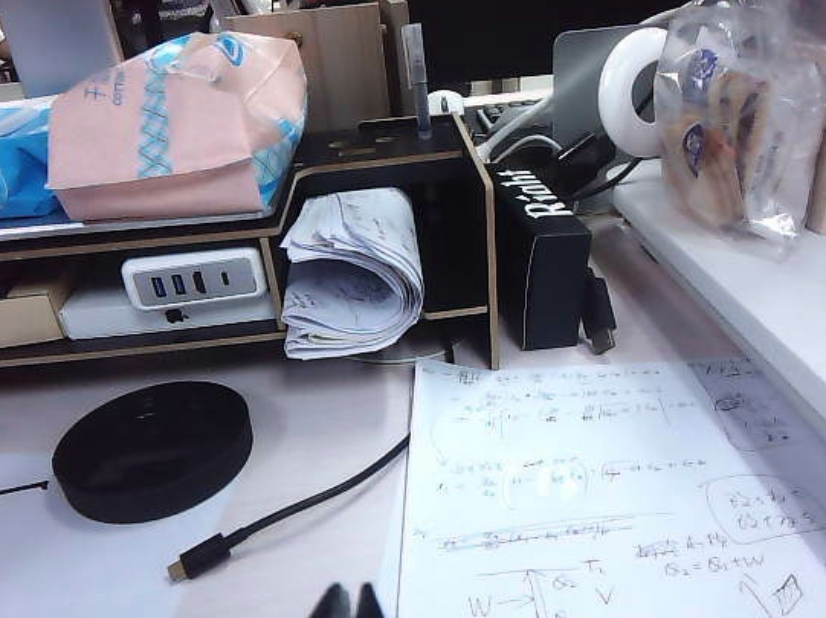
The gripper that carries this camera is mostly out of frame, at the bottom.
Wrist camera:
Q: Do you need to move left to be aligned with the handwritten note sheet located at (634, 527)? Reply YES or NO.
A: NO
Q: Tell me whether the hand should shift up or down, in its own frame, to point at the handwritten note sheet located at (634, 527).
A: Down.
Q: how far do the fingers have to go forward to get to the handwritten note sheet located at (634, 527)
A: Approx. 0.156 metres.
